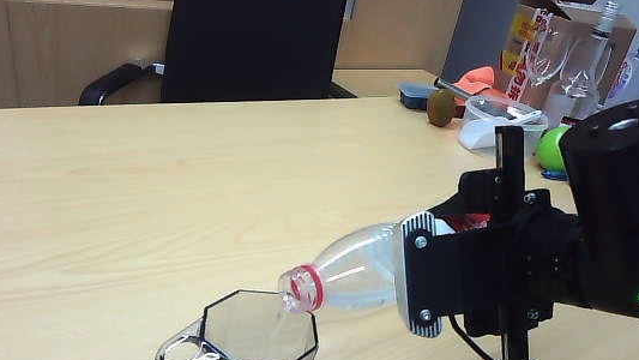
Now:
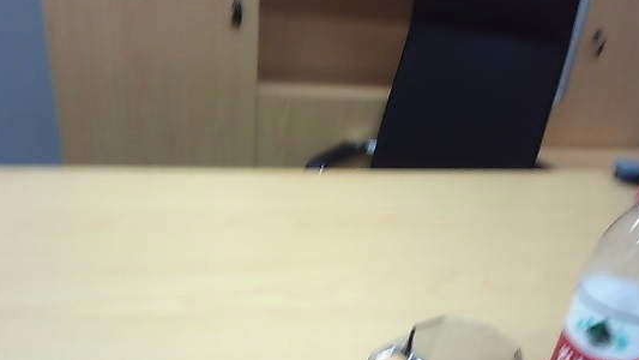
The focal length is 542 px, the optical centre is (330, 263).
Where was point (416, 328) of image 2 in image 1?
[209, 309]
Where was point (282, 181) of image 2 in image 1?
[47, 123]
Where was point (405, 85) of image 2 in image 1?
[189, 0]
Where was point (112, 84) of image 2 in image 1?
out of view
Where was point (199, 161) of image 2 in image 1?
out of view
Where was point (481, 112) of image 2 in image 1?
[273, 33]
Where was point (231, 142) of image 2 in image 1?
out of view
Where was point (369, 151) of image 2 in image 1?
[158, 76]
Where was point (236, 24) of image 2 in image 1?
out of view
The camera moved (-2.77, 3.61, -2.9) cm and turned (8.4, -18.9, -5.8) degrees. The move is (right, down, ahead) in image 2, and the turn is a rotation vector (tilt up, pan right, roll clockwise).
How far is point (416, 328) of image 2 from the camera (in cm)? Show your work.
In image 1: (209, 309)
Lens distortion: small
Without the rotation = (209, 309) rotated by (-8.4, 18.9, 5.8) degrees = (381, 386)
Shift in y = 386 - 328 = 58 px
Pixels from centre = 386 - 263 = 123 px
Depth = (focal length * move down - pixels from centre * move ahead) / shift = (542 * 3.61 - 123 * (-2.9)) / 58 = (1956.62 - (-356.7)) / 58 = 2313.32 / 58 = 39.9 cm
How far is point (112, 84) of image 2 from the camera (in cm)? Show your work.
In image 1: out of view, so can't triangulate
Depth ~ 136.5 cm
